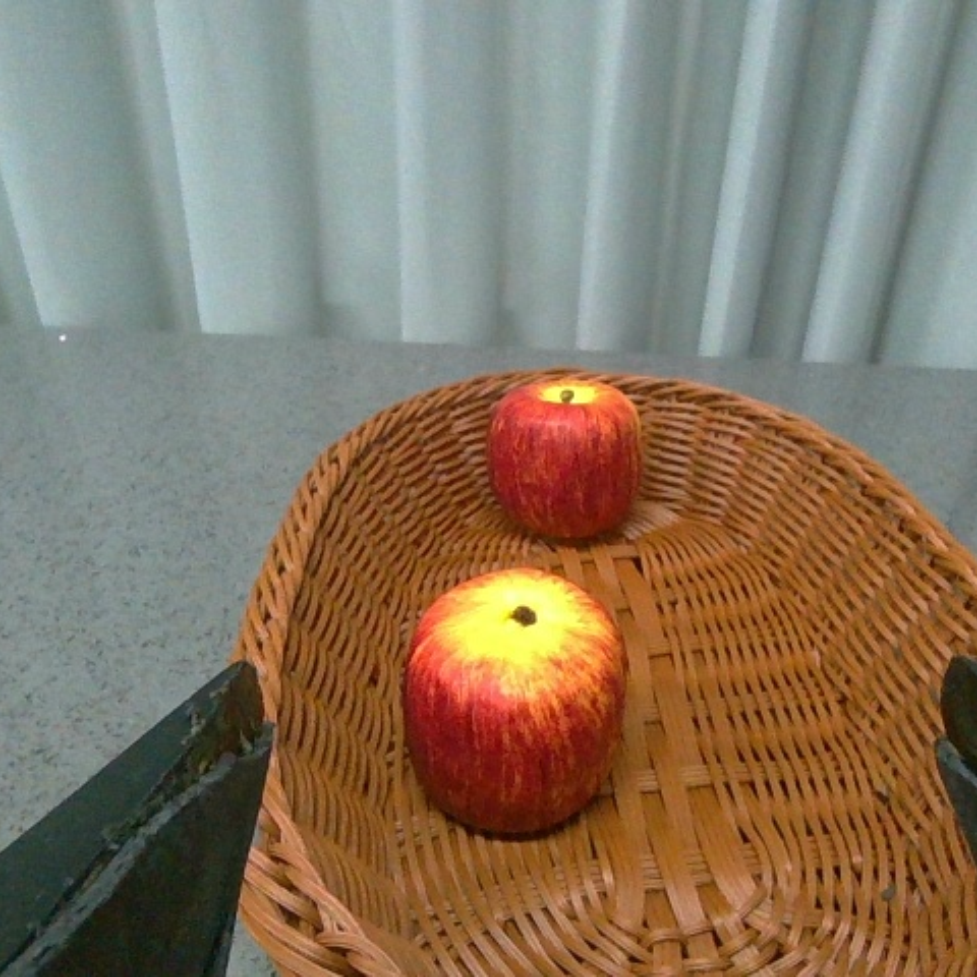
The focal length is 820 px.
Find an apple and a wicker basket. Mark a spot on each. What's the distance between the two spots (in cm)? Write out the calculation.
Apple: at (518, 666), depth ≈ 22.1 cm
Wicker basket: at (770, 833), depth ≈ 24.5 cm
Gap in the image plane ≈ 9.5 cm
Depth gap = 24.5 − 22.1 = 2.4 cm
Total distance = √(gap in the image plane² + depth gap²) = √(9.5² + 2.4²) = 9.8 cm
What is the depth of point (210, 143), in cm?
58.4
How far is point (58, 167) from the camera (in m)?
0.61
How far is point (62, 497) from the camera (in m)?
0.43
